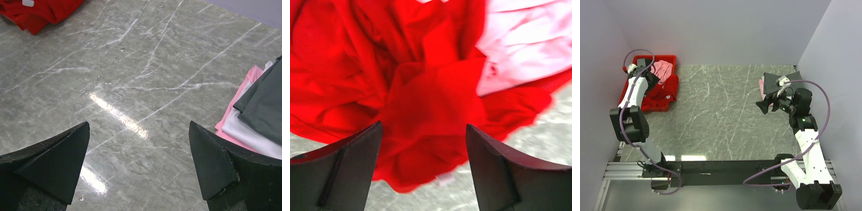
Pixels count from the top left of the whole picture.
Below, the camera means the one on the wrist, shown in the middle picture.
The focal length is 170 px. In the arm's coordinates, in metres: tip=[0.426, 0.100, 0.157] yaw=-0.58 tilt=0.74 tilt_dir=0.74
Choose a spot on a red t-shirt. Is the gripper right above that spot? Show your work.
Red t-shirt: at (422, 87)
Going straight down, the gripper lands at: (416, 115)
Gap right in the image ≈ 0.005 m
Gap up in the image ≈ 0.031 m
Image right, in the arm's axes = (cos(yaw), sin(yaw)) = (cos(-0.58), sin(-0.58)) = (0.836, -0.548)
Image up, in the arm's axes = (-sin(yaw), cos(yaw)) = (0.548, 0.836)
Move = gap right * image right + gap up * image up = 0.005 * (0.836, -0.548) + 0.031 * (0.548, 0.836) = (0.021, 0.023) m
New position = tip + move = (0.426, 0.100) + (0.021, 0.023) = (0.447, 0.123) m
Length of the move = sqrt(0.021^2 + 0.023^2) = 0.031 m
Lined up (within 0.02 m)? 0.031 >= 0.02, so no
